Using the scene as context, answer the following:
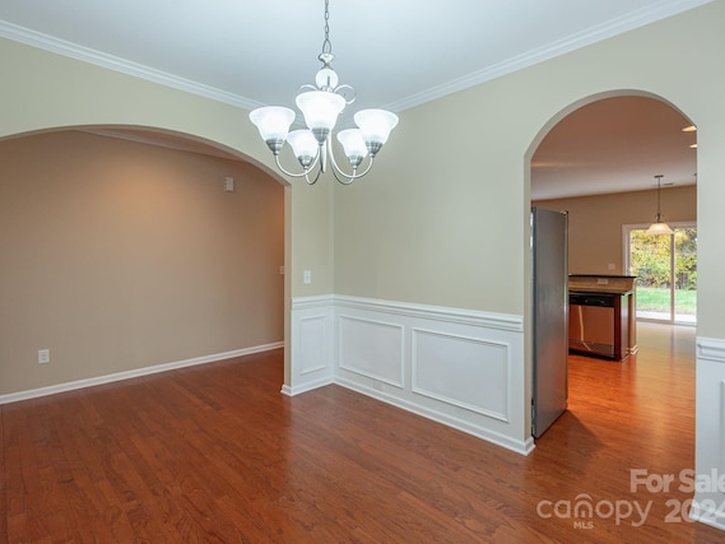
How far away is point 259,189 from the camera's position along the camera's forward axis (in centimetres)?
557

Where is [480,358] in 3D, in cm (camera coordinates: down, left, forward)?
(67, -91, 309)

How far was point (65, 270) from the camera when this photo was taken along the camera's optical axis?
4.04 metres

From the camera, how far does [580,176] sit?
22.2 ft

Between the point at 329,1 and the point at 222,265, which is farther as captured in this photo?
the point at 222,265

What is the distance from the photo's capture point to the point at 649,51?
231 cm

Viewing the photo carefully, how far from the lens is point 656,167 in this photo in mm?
6101

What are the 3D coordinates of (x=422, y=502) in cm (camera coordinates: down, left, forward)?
(132, -34, 228)

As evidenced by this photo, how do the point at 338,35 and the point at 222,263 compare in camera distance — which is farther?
the point at 222,263

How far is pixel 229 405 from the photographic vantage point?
368cm

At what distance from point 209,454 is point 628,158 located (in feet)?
20.2

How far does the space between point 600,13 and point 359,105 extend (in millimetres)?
1872

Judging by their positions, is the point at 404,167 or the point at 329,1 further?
the point at 404,167

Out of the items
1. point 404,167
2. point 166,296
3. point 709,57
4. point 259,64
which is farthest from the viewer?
point 166,296

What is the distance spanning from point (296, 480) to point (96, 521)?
3.52 ft

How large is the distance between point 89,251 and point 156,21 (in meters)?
2.81

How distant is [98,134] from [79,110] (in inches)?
70.2

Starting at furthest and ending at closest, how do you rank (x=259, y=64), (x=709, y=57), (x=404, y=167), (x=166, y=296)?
(x=166, y=296)
(x=404, y=167)
(x=259, y=64)
(x=709, y=57)

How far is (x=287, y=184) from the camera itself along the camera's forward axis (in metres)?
3.95

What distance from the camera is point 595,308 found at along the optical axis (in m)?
5.40

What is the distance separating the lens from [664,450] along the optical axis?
9.40 ft

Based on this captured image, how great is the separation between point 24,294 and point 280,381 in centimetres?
265

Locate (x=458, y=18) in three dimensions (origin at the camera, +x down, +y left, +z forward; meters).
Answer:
(-1.47, -0.55, 2.32)
